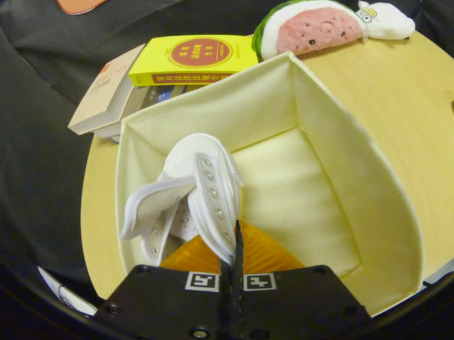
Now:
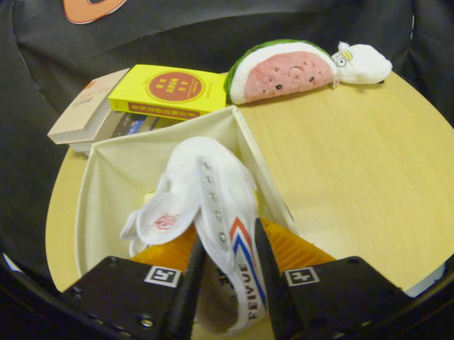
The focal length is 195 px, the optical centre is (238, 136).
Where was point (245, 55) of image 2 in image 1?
[271, 14]
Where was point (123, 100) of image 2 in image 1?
[146, 73]
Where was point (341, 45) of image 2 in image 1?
[361, 4]
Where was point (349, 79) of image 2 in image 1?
[377, 35]
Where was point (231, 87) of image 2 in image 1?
[261, 45]
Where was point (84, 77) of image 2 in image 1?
[97, 63]
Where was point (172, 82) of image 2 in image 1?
[195, 48]
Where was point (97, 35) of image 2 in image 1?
[103, 21]
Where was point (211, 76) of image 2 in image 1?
[237, 39]
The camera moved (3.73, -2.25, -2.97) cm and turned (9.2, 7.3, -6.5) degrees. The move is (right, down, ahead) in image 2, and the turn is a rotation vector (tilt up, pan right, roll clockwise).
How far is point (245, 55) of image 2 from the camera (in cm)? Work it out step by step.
Same point in image 1: (271, 14)
Lens distortion: too large to triangulate
Depth by eye: about 40.5 cm
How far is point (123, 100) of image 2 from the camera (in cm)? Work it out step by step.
Same point in image 1: (146, 73)
Lens distortion: too large to triangulate
Depth by eye: about 34.7 cm
